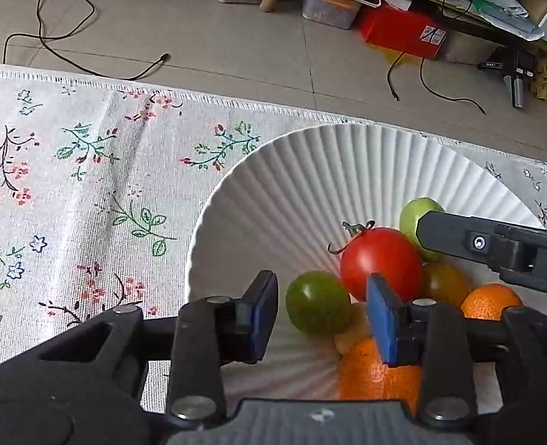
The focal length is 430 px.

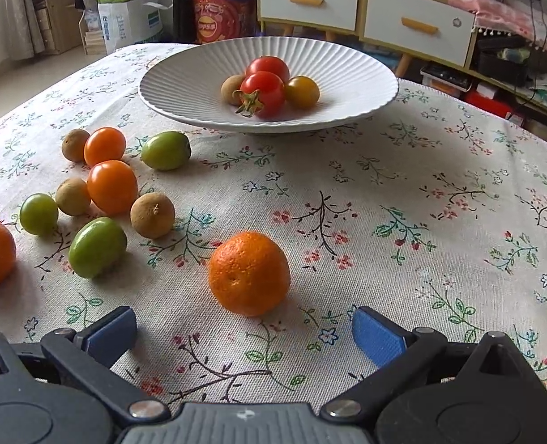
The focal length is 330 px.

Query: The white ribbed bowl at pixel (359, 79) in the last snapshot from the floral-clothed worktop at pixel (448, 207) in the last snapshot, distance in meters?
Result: 0.136 meters
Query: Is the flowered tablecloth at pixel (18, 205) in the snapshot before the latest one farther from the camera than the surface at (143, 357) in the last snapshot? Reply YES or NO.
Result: YES
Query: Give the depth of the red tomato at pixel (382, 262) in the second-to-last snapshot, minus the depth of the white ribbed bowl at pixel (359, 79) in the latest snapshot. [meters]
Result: -0.079 meters
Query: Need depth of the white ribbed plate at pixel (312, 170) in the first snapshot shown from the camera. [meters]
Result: 0.213 meters
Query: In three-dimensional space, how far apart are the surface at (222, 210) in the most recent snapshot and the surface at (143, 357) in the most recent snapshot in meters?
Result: 0.094 meters
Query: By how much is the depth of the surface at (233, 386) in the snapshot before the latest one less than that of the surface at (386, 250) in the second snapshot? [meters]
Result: 0.039 meters
